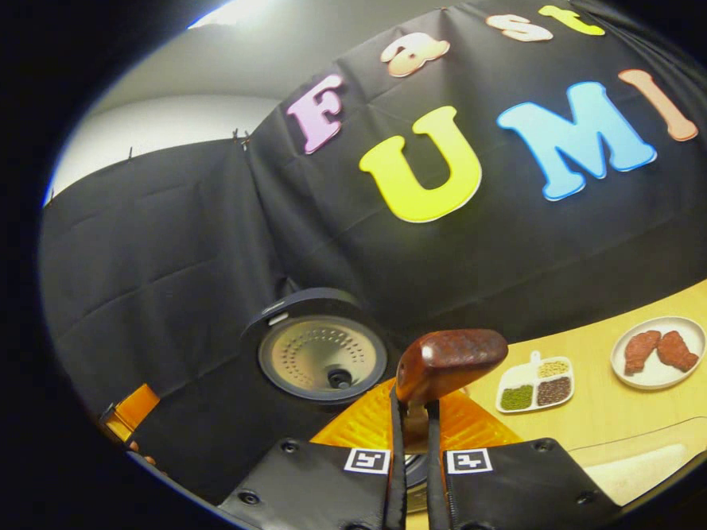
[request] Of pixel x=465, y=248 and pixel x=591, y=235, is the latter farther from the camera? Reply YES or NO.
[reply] NO
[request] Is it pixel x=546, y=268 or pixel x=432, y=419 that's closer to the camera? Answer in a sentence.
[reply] Between pixel x=432, y=419 and pixel x=546, y=268, the nearer to the camera turns out to be pixel x=432, y=419.
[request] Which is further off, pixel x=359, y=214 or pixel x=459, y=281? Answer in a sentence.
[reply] Of pixel x=359, y=214 and pixel x=459, y=281, the one farther from the camera is pixel x=359, y=214.
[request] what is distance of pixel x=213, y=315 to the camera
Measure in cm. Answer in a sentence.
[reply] Along the camera's viewing axis, pixel x=213, y=315 is 101.6 cm out.
